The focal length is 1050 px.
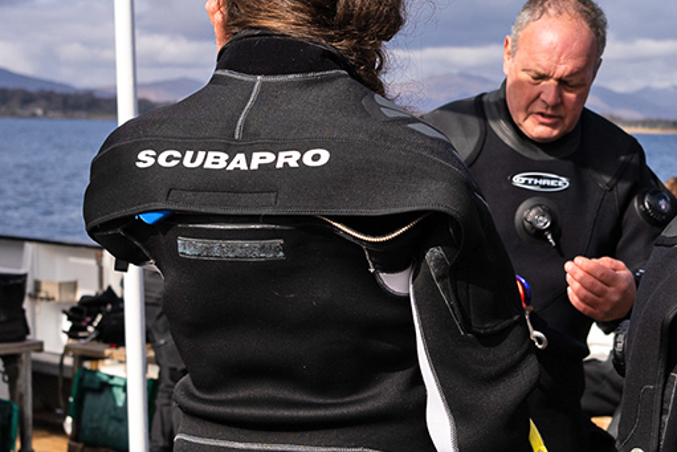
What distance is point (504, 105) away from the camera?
10.2 ft

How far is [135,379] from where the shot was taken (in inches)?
149

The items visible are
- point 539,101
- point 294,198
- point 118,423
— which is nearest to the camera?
point 294,198

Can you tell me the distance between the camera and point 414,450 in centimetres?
152

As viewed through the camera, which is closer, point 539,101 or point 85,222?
point 85,222

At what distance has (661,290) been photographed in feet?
5.22

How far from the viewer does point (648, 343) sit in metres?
1.60

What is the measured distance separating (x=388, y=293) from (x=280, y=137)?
0.27 metres

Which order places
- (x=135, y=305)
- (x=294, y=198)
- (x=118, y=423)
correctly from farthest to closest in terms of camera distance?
(x=118, y=423)
(x=135, y=305)
(x=294, y=198)

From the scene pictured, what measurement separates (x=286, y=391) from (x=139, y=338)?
249 centimetres

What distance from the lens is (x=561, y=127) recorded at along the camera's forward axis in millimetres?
2988

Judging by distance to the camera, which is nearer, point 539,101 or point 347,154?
point 347,154

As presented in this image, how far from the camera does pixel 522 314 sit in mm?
1575

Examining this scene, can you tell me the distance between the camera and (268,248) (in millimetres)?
1458

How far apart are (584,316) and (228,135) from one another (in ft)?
5.73

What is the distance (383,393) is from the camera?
58.5 inches

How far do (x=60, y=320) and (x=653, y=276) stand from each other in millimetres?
7122

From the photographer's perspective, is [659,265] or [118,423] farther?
[118,423]

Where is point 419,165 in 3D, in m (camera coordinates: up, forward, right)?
(0.08, 1.42, 0.11)

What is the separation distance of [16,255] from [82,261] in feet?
2.52

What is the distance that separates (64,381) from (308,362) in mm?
6287

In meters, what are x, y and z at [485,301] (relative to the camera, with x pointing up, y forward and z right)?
(-0.11, 1.47, 0.21)

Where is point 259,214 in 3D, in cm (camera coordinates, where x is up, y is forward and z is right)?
(2, 144, -11)
